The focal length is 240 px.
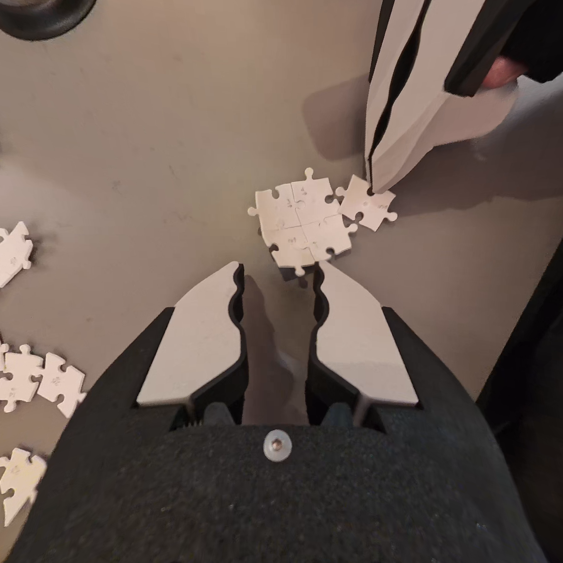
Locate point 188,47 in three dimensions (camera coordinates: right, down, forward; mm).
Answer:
(-67, -167, 169)

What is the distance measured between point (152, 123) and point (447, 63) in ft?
0.572

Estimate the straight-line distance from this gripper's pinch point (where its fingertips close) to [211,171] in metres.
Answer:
0.083

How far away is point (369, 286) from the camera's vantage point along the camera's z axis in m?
0.154

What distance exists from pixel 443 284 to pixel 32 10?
0.335 m

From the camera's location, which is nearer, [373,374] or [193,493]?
[193,493]

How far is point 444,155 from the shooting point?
0.515ft

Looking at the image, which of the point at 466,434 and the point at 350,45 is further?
the point at 350,45

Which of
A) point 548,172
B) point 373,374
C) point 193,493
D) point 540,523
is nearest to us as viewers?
point 193,493

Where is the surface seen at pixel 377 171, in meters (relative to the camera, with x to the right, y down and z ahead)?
(0.054, -0.062, 0.133)

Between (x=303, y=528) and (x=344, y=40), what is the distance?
247 millimetres

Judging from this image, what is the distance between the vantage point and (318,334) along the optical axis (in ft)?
0.263

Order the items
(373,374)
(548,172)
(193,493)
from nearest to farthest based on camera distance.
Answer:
(193,493) → (373,374) → (548,172)

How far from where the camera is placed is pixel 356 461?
47 mm

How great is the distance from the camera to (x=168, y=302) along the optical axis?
15.8 cm

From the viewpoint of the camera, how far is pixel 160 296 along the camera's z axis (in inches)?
6.23

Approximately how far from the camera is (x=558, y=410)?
12.7 centimetres

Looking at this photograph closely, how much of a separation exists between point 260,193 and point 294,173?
28 millimetres

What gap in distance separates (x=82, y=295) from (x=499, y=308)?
273 millimetres

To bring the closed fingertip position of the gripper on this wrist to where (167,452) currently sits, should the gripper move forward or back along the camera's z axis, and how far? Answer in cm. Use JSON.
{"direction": "back", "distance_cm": 9.5}

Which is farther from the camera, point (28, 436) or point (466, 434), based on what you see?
point (28, 436)

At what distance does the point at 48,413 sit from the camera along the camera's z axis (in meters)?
0.155

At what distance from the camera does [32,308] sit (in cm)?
16.0

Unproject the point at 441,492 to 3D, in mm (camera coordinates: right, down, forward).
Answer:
(29, 38, 43)

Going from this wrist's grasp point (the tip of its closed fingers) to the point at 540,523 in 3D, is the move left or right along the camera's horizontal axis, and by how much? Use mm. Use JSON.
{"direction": "right", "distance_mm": 135}

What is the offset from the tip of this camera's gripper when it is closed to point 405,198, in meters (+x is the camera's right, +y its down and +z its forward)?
(0.083, -0.045, 0.013)

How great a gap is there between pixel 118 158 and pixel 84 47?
89 mm
